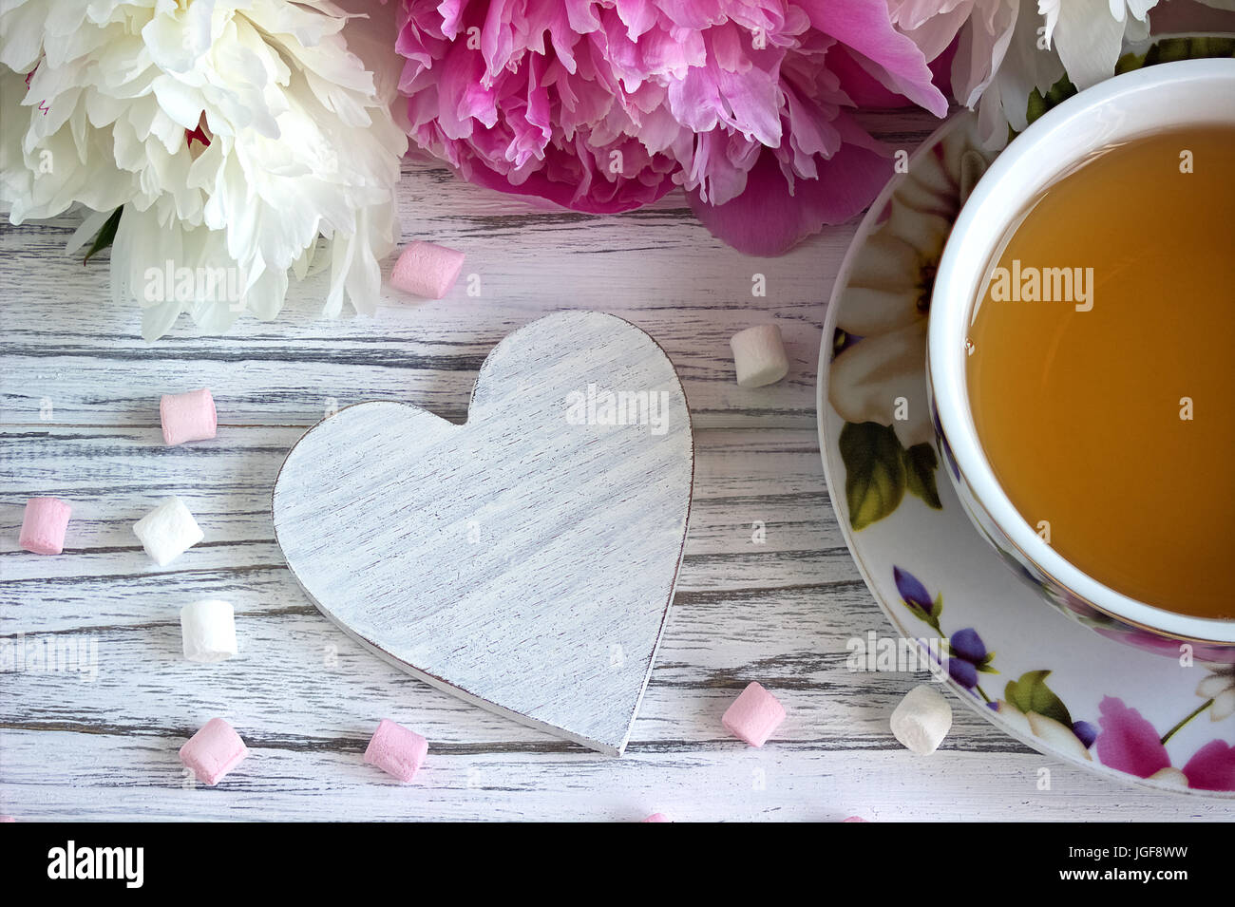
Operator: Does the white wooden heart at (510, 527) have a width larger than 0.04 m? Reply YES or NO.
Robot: YES
